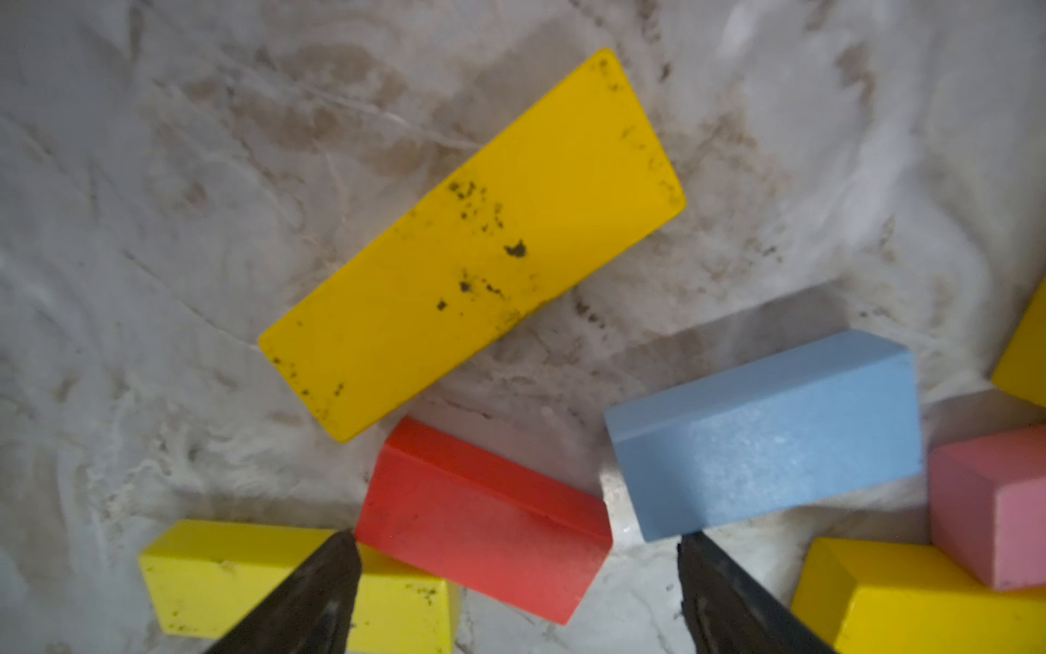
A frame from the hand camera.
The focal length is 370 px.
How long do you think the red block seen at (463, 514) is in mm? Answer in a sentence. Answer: Physically, the red block seen at (463, 514) is about 60 mm in length.
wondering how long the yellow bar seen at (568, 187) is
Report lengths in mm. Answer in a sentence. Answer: At its longest, the yellow bar seen at (568, 187) measures roughly 91 mm.
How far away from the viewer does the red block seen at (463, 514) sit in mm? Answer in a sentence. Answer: From the viewpoint of this photo, the red block seen at (463, 514) is 91 mm away.
